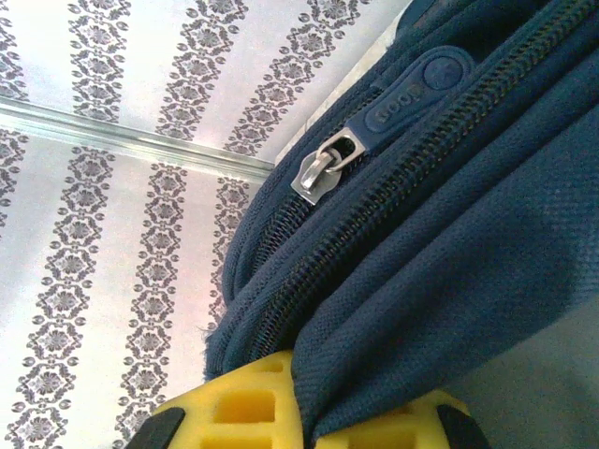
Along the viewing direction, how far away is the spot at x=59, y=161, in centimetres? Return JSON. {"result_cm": 63.8}
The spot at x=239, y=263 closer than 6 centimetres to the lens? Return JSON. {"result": false}
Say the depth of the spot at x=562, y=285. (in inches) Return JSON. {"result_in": 2.2}
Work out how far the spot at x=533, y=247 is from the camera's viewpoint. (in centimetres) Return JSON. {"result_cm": 5.8}
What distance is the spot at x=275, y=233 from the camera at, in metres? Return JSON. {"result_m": 0.093}
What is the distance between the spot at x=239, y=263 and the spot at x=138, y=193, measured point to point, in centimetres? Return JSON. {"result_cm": 65.8}
